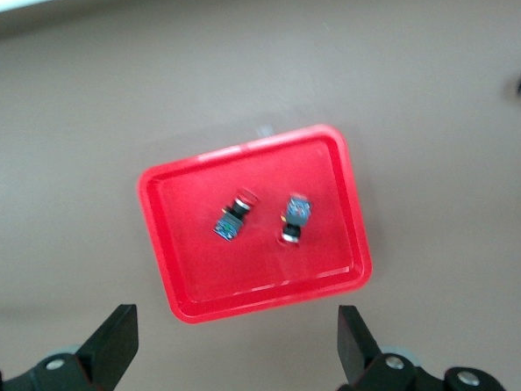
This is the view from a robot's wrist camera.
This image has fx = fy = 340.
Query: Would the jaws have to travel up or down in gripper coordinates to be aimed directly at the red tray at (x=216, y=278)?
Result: Down.
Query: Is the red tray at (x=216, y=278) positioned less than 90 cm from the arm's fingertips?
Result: Yep.
